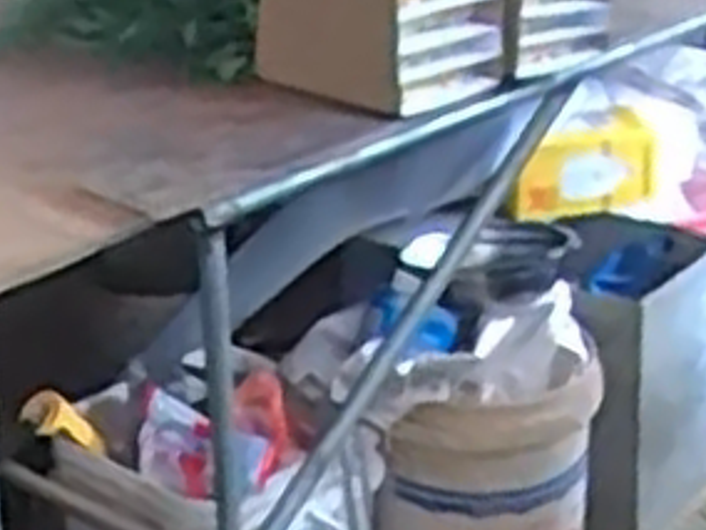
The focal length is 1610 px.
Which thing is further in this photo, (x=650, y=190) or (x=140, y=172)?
(x=650, y=190)

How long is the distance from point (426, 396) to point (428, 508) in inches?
6.17

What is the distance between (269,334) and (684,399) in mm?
576

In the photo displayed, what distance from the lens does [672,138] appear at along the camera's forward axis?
90.35 inches

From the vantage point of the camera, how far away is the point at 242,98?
156.7 centimetres

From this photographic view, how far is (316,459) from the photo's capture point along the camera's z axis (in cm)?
165.6

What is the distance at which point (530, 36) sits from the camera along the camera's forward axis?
5.314 feet

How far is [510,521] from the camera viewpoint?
6.258ft

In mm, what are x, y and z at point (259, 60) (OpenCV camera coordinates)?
(-94, -205, 1612)

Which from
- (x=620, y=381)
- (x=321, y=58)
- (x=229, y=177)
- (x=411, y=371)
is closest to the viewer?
(x=229, y=177)

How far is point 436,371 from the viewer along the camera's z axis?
1.763 m

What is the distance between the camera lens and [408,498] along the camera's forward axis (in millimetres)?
1850

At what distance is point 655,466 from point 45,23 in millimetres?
961

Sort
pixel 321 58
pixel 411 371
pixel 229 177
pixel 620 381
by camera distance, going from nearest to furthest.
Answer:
1. pixel 229 177
2. pixel 321 58
3. pixel 411 371
4. pixel 620 381

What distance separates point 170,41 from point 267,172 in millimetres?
301

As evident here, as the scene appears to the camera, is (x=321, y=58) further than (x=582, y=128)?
No

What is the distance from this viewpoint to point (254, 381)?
1.797m

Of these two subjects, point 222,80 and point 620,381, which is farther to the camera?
point 620,381

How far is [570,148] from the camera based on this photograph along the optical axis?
6.964 feet

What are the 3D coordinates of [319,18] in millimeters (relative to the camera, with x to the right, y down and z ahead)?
(-33, -238, 1550)

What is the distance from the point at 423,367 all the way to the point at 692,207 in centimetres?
68.2

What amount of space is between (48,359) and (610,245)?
823mm

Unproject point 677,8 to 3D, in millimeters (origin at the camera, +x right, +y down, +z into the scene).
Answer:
(470, -371, 2314)
